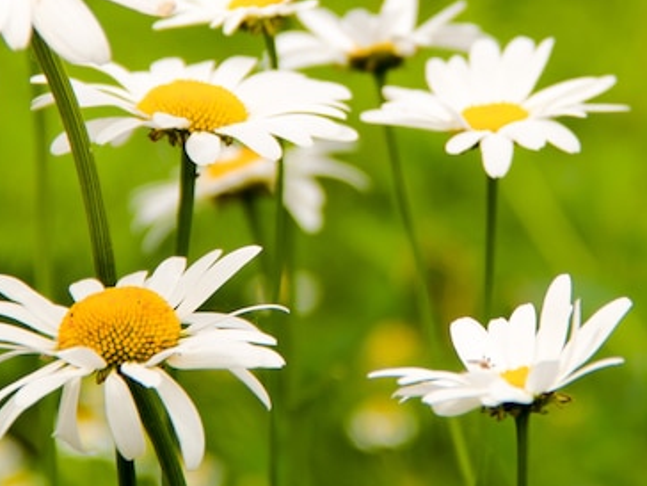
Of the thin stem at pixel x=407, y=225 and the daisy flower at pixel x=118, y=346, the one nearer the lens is the daisy flower.
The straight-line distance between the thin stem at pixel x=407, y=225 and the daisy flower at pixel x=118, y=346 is 0.11 m.
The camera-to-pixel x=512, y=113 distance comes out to 0.49 m.
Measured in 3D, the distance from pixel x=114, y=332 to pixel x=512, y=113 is 0.12 m.
